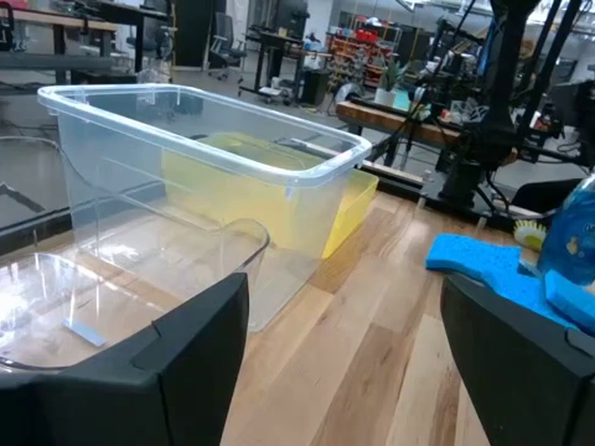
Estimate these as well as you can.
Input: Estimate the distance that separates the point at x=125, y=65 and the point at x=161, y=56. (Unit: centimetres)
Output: approx 56.2 centimetres
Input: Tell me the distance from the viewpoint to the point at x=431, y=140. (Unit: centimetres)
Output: That's 174.3 centimetres.
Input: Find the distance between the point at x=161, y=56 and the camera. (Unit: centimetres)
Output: Estimated at 315.2 centimetres.
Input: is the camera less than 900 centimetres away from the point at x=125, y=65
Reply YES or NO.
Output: YES
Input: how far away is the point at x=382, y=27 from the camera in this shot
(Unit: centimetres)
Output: Depth: 421.0 centimetres.
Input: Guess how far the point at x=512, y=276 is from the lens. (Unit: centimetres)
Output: Looks like 41.0 centimetres.
